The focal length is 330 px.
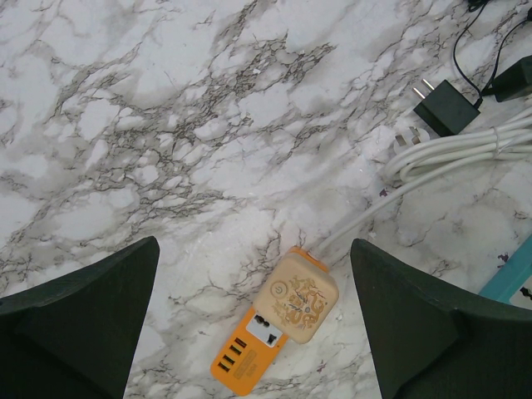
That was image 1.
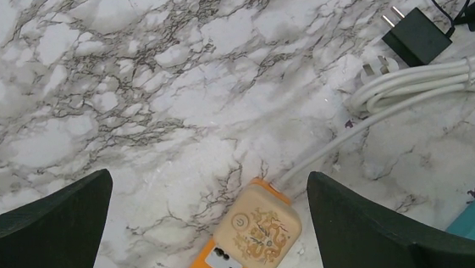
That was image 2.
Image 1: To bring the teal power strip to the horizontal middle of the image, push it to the left.
